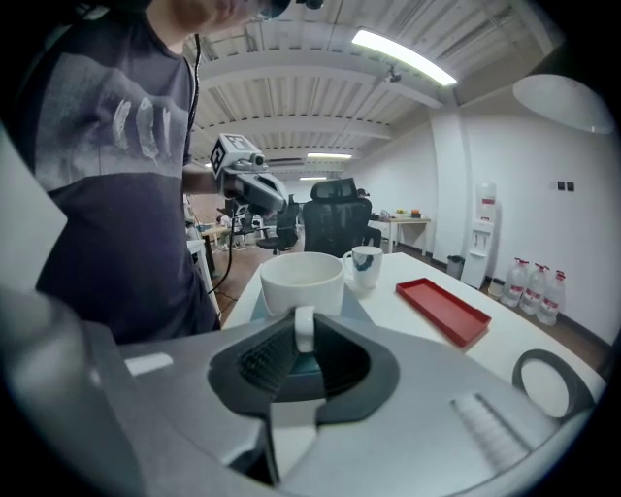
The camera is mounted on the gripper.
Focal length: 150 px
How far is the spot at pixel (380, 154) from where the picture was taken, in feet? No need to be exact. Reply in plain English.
The range from the camera to the spot at pixel (380, 154) is 11 feet.
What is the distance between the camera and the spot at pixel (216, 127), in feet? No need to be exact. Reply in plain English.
The spot at pixel (216, 127) has a depth from the camera of 8 feet.
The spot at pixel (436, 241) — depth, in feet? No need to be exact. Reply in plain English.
The distance from the camera to the spot at pixel (436, 241) is 7 feet.
